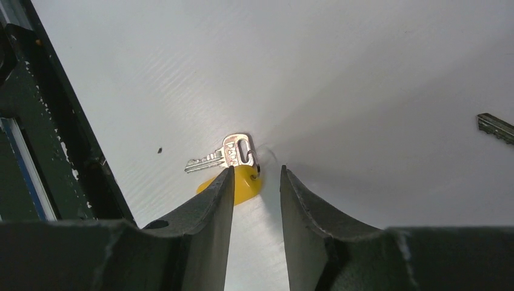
the yellow key at pixel x=248, y=185 lateral offset from jaws: 0.5 cm to the left
the yellow key at pixel x=248, y=185 camera depth: 15.9 cm
